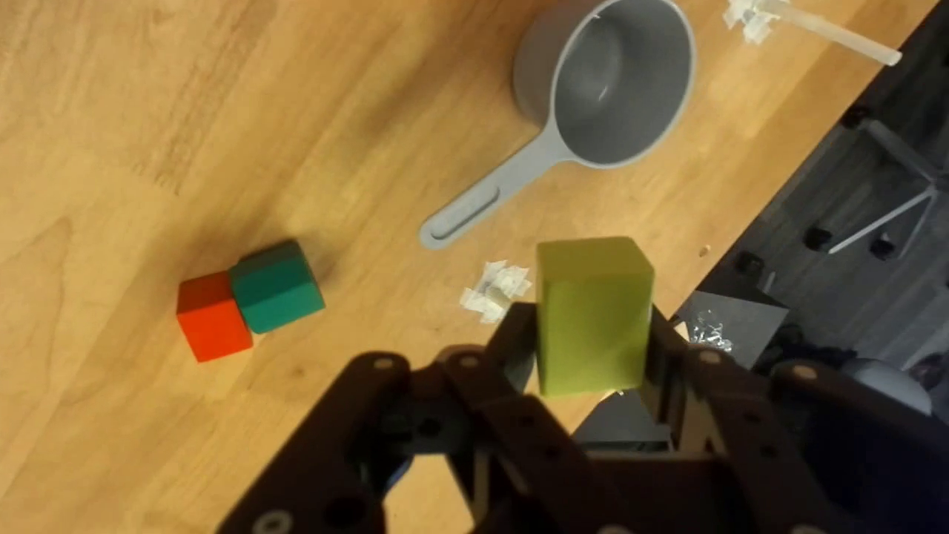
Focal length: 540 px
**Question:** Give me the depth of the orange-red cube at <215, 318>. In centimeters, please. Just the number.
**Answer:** 27.2

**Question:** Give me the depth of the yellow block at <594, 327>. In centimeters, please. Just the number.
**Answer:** 13.8

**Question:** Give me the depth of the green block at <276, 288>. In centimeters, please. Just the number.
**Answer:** 27.8

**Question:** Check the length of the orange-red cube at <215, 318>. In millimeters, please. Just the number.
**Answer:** 44

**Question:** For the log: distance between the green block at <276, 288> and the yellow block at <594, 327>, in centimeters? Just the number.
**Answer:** 19.2

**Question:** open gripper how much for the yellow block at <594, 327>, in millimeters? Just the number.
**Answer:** 29

